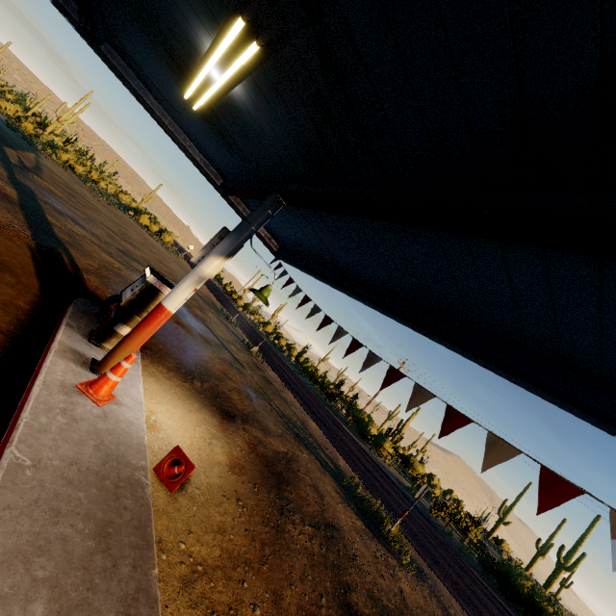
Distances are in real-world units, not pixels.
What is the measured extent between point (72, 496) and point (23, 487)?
401 mm

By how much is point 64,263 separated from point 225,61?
23.8 feet

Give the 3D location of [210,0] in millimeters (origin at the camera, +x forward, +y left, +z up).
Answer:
(2818, 894, 2814)

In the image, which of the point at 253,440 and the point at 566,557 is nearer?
the point at 253,440

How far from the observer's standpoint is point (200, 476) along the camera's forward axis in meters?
4.76

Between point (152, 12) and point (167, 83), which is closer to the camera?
point (152, 12)

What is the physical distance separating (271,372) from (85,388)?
571 inches

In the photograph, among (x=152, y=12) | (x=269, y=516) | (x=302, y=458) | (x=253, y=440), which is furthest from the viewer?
(x=302, y=458)

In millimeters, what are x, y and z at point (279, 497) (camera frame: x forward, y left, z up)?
(6047, 557, -3713)

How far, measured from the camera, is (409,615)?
19.5ft

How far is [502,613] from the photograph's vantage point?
11.8m

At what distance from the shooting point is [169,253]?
37062 millimetres

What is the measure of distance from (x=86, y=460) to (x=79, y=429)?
0.43 m

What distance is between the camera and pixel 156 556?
293 centimetres

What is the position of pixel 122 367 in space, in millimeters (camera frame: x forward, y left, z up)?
(4203, 2528, -808)

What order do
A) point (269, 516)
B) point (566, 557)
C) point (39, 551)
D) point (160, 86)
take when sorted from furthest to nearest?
point (566, 557) > point (160, 86) > point (269, 516) > point (39, 551)

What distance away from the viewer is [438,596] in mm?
7809

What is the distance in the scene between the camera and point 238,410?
8.47 meters

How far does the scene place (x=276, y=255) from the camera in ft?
29.5

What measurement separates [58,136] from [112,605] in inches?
2517

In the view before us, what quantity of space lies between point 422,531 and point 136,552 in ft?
45.4

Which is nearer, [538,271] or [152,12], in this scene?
[538,271]

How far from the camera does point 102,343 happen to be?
527 cm
